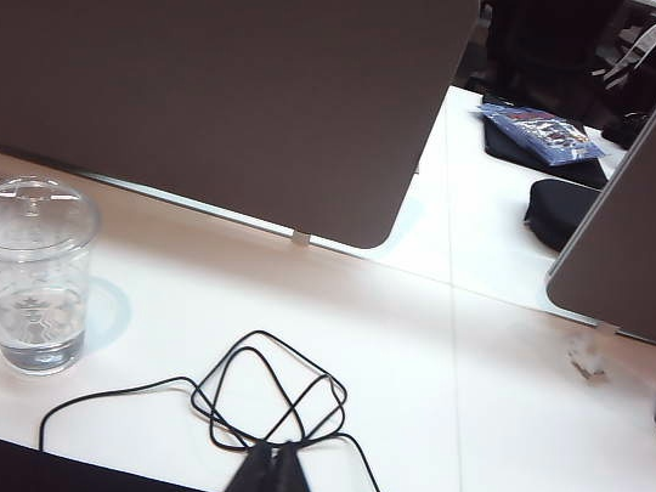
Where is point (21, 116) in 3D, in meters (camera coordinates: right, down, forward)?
(-0.345, -0.146, 0.626)

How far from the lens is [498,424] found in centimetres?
54.8

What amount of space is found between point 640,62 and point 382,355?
282.7cm

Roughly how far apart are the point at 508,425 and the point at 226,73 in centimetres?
44.7

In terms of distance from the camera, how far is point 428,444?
0.511 m

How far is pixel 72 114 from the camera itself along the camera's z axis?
24.10 inches

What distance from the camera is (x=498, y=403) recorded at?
1.865 ft

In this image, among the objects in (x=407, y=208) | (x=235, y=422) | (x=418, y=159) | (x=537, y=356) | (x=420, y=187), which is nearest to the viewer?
(x=235, y=422)

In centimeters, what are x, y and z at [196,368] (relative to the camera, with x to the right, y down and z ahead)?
(-12.2, 11.4, 51.3)

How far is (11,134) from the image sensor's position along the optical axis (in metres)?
0.646

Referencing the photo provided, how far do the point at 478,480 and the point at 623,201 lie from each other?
32.4cm

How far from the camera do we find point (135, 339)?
0.522 meters

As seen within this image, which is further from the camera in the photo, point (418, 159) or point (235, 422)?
point (418, 159)

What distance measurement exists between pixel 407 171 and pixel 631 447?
1.194ft

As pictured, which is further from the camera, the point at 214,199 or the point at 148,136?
the point at 214,199

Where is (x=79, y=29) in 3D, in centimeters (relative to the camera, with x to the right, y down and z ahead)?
(-24.3, -21.2, 54.5)

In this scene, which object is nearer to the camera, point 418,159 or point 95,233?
point 95,233

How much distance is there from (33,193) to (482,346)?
0.476m

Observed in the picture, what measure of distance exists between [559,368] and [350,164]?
333 mm

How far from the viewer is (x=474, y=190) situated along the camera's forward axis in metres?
0.914

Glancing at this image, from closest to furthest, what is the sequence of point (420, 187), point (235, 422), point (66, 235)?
point (66, 235), point (235, 422), point (420, 187)

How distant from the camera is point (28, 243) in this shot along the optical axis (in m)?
0.394

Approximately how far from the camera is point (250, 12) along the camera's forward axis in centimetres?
50.6
